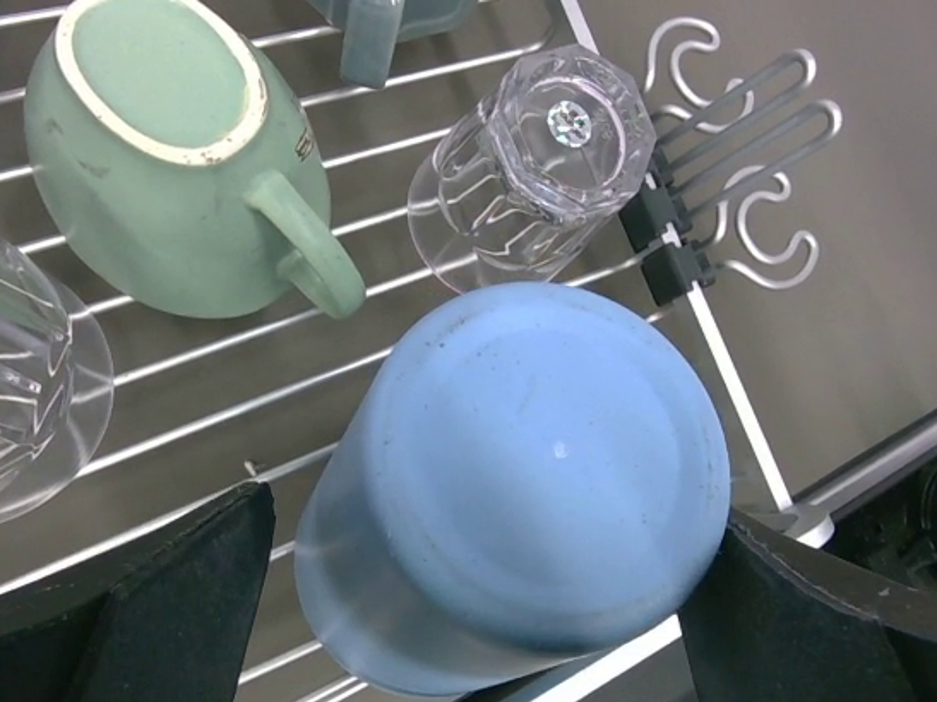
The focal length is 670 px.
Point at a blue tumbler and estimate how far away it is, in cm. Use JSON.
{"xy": [516, 509], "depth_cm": 9.7}
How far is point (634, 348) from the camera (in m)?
0.109
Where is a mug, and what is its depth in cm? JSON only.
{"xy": [182, 180], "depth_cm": 16.4}
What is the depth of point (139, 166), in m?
0.161
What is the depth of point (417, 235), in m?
0.236
